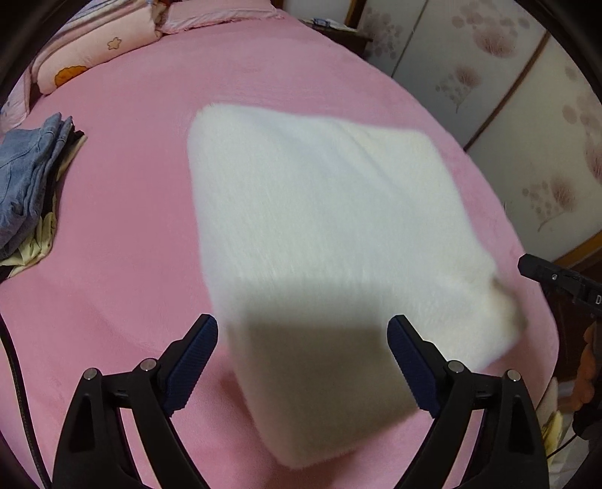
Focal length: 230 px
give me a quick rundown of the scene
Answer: A fluffy white piece of fabric is spread out on a bed with a pink cover, with black gripper fingers in front of it. Folded clothes sit at the left edge and bedding is piled at the far end. Pale doors with a plant print run along the right, and part of another black device and a hand show at the right edge.
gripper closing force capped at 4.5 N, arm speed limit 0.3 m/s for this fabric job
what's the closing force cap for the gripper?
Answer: The gripper closing force is capped at 4.5 N.
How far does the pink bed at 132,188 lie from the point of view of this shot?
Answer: Approximately 21.7 centimeters
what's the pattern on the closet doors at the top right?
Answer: brownish-pink floral print
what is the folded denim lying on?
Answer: The folded denim is in a pile of clothes on the pink bed.
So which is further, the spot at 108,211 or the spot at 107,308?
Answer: The spot at 108,211
